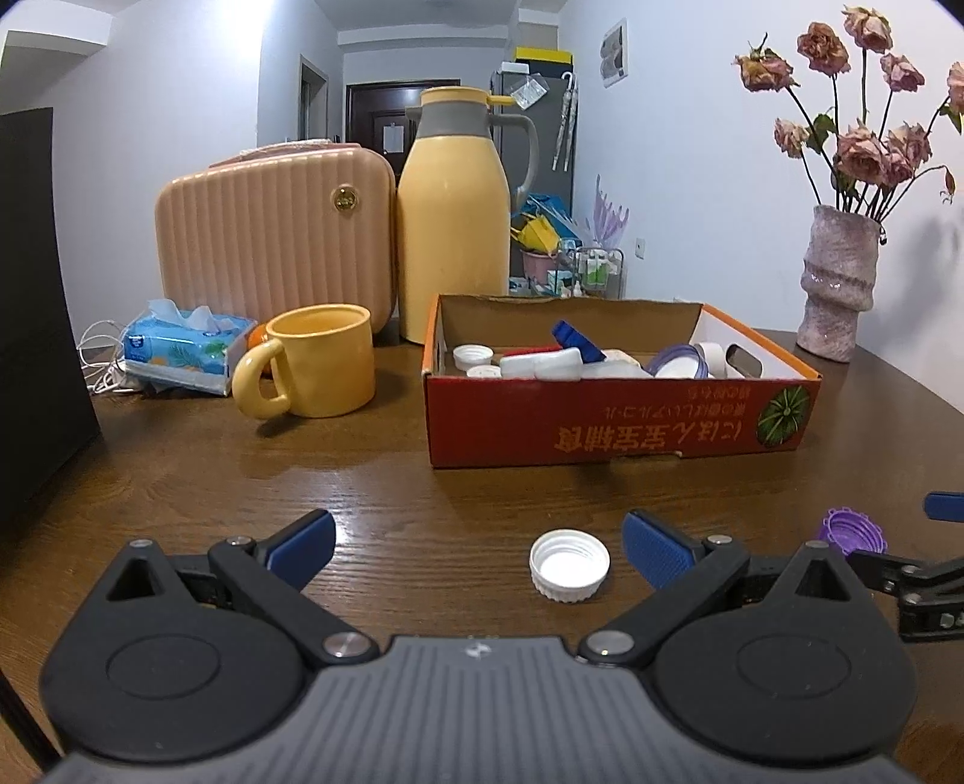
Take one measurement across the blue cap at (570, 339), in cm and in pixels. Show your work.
Physical size ≈ 5.0 cm
Endpoints: (554, 326), (598, 361)
Apparent size = √((598 - 554)² + (361 - 326)²) = 56 px
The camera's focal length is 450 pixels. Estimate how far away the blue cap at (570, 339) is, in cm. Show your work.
Distance = focal length · physical size / apparent size = 450 · 5.0 / 56 = 40.2 cm
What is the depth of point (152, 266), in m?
2.31
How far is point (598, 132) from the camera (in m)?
2.19
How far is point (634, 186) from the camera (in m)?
1.82
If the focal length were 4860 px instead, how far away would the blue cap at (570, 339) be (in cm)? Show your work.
Distance = focal length · physical size / apparent size = 4860 · 5.0 / 56 = 433.9 cm
